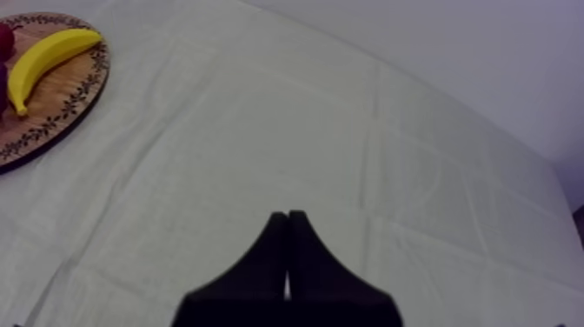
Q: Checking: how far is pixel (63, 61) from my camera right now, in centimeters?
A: Approximately 37.1 centimeters.
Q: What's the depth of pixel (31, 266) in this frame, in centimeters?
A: Approximately 21.1 centimeters.
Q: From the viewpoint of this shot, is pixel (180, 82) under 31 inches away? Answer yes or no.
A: Yes.
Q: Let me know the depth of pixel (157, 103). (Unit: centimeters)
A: Approximately 37.4 centimeters.
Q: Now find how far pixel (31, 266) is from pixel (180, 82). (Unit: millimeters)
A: Approximately 286 millimeters.
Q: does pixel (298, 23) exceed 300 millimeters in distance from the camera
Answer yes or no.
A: Yes.
